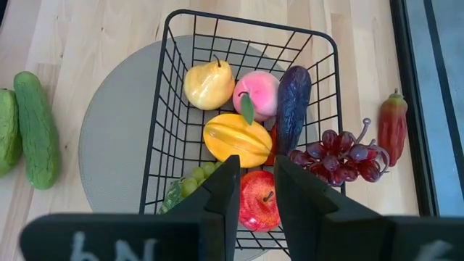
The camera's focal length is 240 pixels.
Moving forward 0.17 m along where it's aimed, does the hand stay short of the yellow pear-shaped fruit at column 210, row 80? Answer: yes
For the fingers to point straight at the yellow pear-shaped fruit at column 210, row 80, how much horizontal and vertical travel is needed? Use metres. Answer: left by 0.038; up by 0.006
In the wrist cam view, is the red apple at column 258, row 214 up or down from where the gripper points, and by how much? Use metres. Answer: down by 0.146
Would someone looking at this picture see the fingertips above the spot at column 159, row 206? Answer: yes
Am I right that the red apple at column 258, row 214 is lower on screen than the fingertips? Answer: yes
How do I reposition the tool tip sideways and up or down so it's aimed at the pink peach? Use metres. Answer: right by 0.030; up by 0.000
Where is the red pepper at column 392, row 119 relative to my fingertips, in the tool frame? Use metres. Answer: right by 0.281; down by 0.072; forward by 0.304
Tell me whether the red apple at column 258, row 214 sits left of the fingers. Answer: no
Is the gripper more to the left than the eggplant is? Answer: yes
